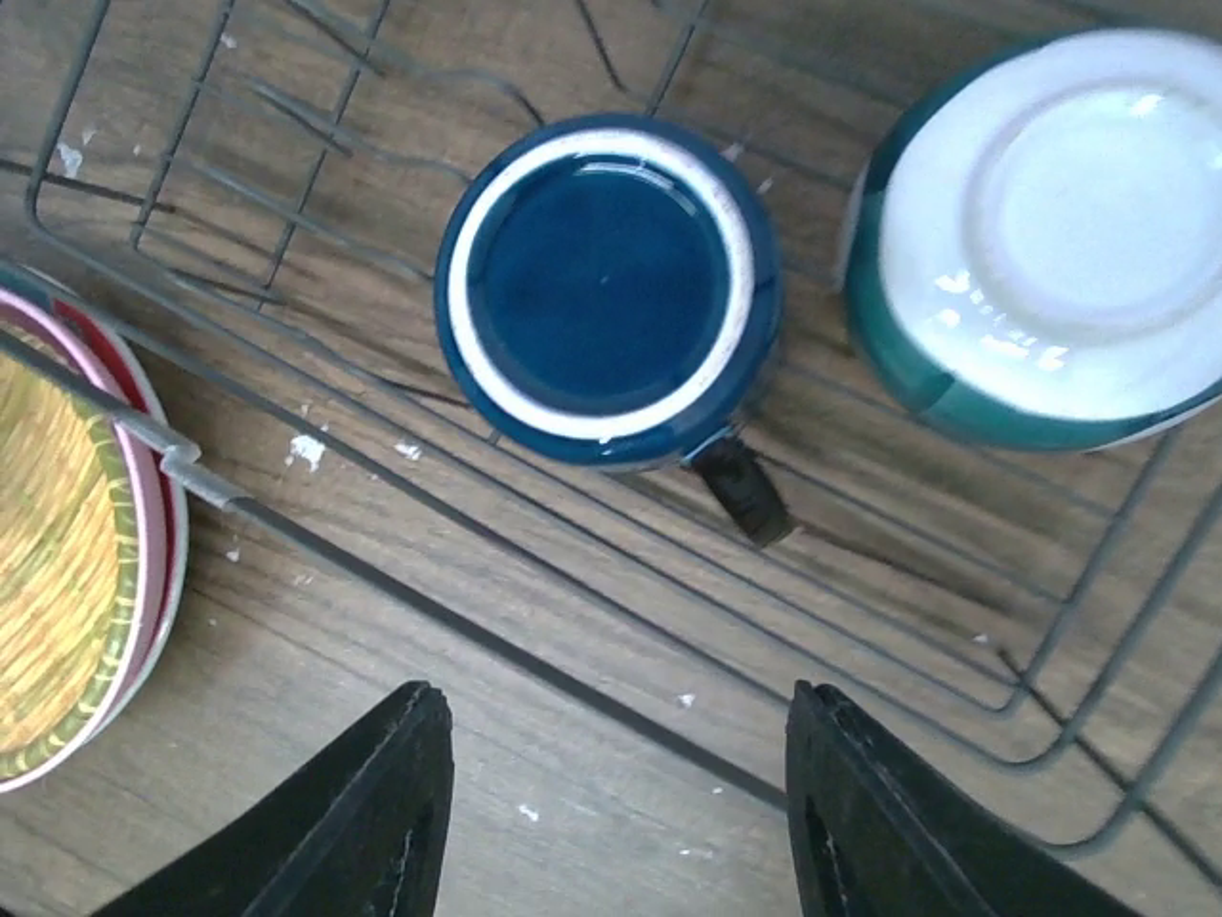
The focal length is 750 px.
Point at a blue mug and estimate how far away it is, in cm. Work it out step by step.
Position in the image: (608, 287)
Edges: (601, 115), (615, 470)
Size in the image = sqrt((615 - 601)^2 + (470 - 115)^2) = 355 px
Real size: about 7.9 cm
Depth = focal length * real size / size in the image = 750 * 7.9 / 355 = 16.7 cm
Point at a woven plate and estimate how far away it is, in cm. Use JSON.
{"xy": [69, 554], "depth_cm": 27.6}
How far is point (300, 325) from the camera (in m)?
0.297
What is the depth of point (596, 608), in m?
0.279
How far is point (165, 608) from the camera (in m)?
0.276
